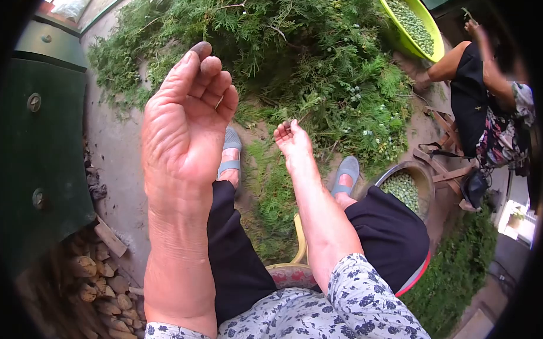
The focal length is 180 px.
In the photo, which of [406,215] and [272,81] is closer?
[406,215]

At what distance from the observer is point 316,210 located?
304 millimetres

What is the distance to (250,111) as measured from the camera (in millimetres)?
591

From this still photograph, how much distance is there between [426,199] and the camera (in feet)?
2.002

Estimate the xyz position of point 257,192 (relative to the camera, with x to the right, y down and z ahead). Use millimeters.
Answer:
(-51, 80, 643)

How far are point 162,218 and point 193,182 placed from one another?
0.040 metres

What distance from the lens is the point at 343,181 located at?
0.610 m

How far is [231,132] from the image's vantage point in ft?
1.913

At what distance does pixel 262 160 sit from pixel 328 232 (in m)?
0.391

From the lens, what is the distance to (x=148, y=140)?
0.350 ft

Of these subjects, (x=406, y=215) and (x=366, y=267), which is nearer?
(x=366, y=267)

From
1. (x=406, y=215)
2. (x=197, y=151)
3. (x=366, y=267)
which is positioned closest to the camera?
(x=197, y=151)

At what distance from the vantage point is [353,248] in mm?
251

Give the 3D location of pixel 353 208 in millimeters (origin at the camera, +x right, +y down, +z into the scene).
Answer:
(237, 112, 476)

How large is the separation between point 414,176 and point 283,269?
667 millimetres

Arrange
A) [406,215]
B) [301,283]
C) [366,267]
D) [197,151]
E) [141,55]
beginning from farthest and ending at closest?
[141,55]
[301,283]
[406,215]
[366,267]
[197,151]

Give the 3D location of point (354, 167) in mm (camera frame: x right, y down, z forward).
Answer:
(306, -7, 624)

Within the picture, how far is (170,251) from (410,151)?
94.1 centimetres

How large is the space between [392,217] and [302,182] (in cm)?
22.3

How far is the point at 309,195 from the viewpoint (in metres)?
0.326

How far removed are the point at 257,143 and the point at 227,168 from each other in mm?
139

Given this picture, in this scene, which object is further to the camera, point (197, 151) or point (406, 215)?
point (406, 215)

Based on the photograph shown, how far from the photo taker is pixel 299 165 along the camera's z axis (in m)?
0.362
